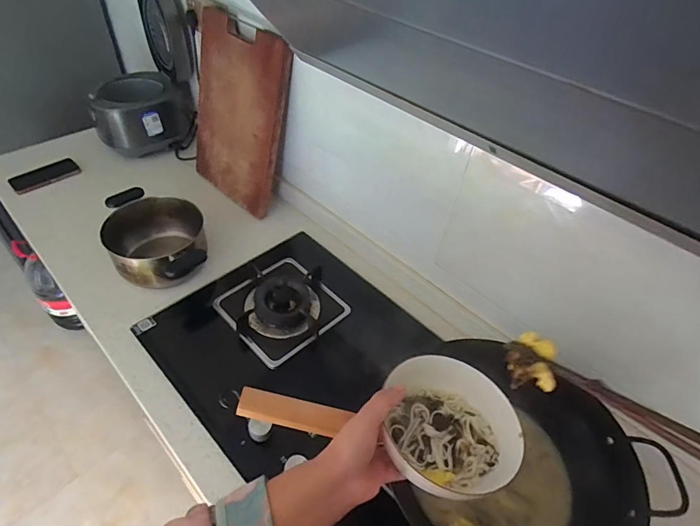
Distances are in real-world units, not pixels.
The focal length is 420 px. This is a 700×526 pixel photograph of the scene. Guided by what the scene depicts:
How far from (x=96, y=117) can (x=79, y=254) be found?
39.2 centimetres

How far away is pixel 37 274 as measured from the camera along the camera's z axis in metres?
1.574

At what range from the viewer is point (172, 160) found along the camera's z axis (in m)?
1.233

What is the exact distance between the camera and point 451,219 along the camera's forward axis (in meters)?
0.765

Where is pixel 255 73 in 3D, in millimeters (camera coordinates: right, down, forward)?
(-209, -414, 925)

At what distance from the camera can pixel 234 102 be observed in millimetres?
975

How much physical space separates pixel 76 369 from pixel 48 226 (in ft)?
2.987

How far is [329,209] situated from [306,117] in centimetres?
21.3

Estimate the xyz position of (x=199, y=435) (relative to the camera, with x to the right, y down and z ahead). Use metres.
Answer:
(-0.251, 0.286, 0.678)

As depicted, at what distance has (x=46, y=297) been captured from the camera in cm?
170.2

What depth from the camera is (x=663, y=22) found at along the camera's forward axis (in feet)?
2.807

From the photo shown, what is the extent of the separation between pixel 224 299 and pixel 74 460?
1154mm

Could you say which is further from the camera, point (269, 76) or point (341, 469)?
point (269, 76)

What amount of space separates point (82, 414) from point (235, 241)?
1.137 meters

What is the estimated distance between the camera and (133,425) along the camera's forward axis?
1555 millimetres

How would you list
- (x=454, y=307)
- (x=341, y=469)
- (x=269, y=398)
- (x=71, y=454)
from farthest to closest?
(x=71, y=454)
(x=454, y=307)
(x=269, y=398)
(x=341, y=469)

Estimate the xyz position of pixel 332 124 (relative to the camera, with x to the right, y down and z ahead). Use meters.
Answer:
(-0.039, -0.291, 0.895)

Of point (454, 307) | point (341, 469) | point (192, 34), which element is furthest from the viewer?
point (192, 34)

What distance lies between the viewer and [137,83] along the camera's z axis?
1.217m

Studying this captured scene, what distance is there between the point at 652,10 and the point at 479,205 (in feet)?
1.806

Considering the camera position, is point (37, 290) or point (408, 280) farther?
point (37, 290)

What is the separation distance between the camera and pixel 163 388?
747 millimetres

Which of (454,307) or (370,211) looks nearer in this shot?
(454,307)
